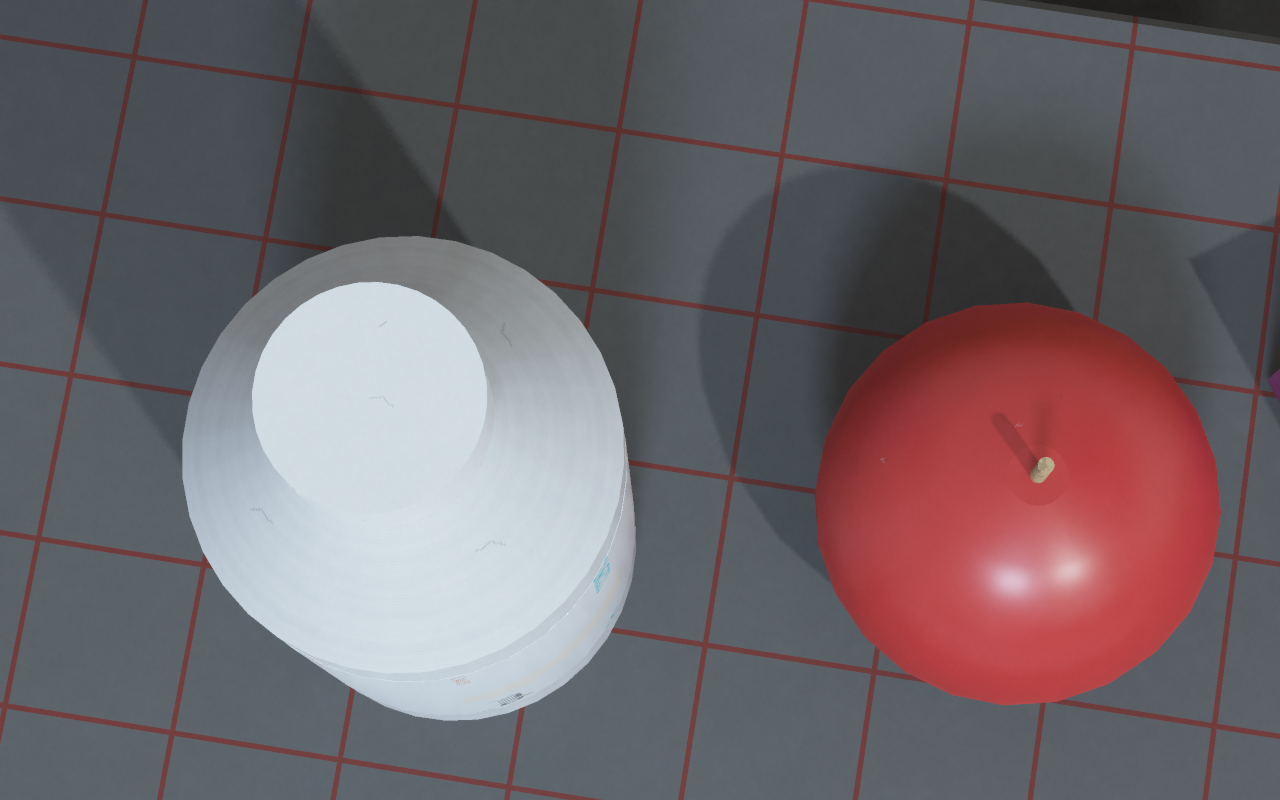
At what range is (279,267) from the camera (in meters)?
0.514

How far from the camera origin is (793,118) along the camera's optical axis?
0.517 m

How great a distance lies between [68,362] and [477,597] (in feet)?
0.483

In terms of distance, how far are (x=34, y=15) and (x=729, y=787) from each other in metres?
0.189

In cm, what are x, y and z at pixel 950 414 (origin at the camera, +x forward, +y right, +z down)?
(44.9, 4.9, 0.2)

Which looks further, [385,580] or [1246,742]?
[1246,742]

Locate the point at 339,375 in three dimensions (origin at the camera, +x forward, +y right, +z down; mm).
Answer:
(364, -38, -3)

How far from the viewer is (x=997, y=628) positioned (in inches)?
17.62

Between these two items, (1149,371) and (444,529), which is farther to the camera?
(1149,371)

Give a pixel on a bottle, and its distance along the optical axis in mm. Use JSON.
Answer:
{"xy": [416, 476], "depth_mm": 362}

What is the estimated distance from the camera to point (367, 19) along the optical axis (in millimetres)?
522

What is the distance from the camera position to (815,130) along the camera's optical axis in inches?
20.35

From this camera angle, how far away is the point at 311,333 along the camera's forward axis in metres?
0.365

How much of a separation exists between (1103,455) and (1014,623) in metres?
0.030

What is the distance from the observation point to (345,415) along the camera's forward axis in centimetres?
36.3

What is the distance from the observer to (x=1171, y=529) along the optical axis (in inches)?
17.67

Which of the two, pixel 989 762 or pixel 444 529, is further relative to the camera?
pixel 989 762
